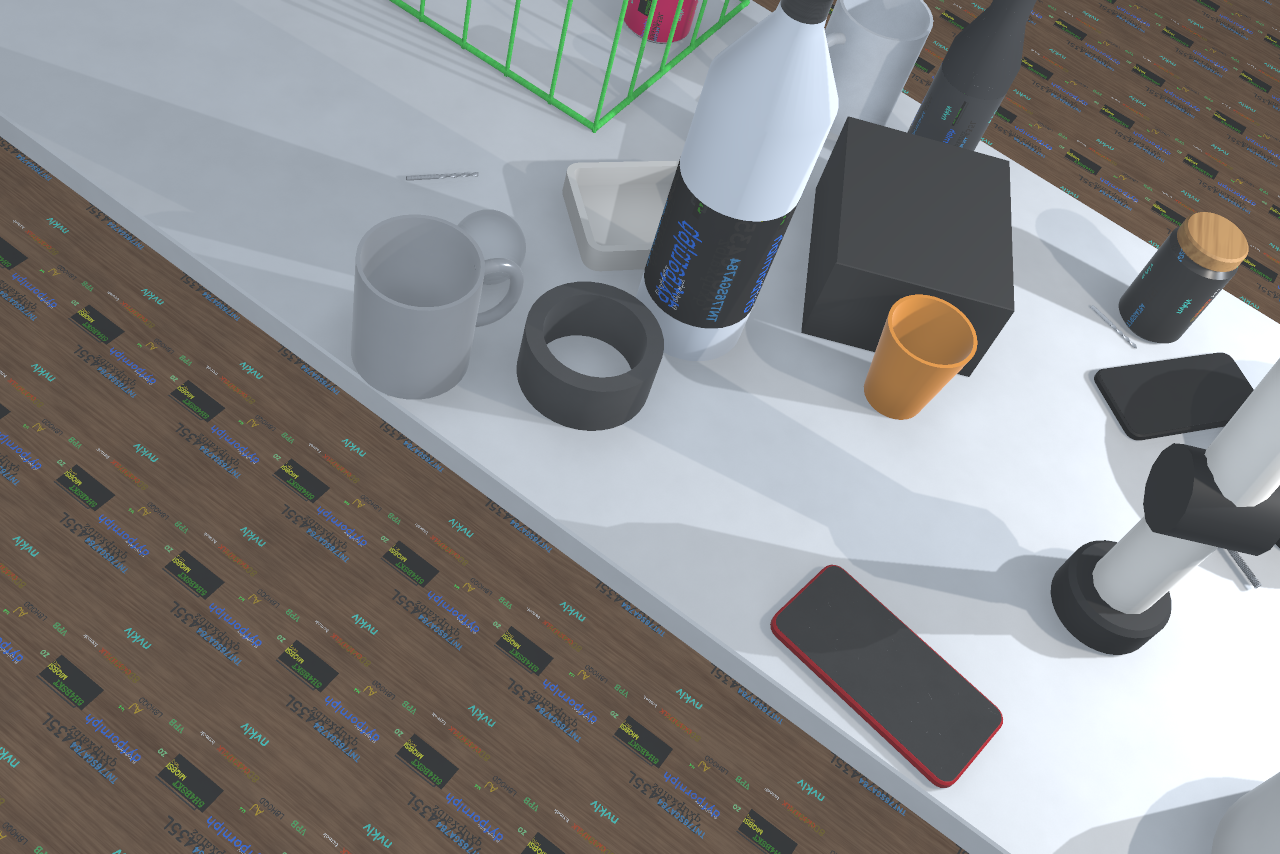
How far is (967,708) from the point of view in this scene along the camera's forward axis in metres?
0.86

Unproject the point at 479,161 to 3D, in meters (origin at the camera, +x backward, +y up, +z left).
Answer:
(-1.072, 0.220, 0.133)

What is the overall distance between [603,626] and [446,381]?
0.75 m

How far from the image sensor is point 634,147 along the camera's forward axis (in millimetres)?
1122

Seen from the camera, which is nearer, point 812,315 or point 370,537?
point 812,315

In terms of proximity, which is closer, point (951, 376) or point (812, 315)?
point (951, 376)

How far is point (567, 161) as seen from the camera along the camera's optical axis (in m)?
1.09

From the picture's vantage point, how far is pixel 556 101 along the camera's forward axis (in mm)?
1125

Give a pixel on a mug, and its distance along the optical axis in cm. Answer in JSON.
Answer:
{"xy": [874, 56], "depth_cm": 111.8}

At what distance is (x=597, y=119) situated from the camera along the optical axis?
3.640 feet

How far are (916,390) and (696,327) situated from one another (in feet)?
0.56

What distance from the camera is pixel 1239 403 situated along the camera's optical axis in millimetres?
1087

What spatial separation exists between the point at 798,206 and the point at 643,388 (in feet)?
0.96

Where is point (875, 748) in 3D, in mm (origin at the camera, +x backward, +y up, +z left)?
(-841, -209, -153)

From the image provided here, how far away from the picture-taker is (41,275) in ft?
5.69

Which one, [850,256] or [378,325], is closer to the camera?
[378,325]

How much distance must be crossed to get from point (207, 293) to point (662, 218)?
3.415ft

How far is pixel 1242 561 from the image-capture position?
3.233ft
